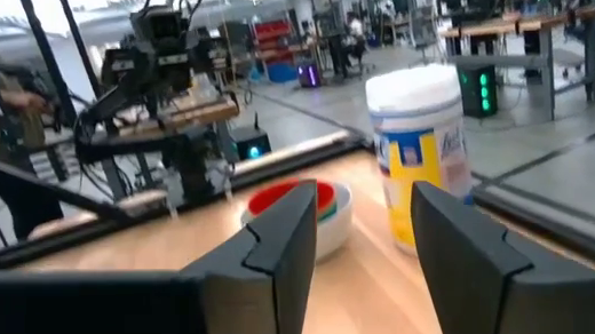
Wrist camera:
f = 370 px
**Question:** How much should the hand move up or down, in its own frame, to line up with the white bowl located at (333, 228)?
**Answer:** 211 mm down

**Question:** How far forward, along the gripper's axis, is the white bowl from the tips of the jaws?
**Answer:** Approximately 290 mm

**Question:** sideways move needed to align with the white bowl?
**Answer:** 11 mm left

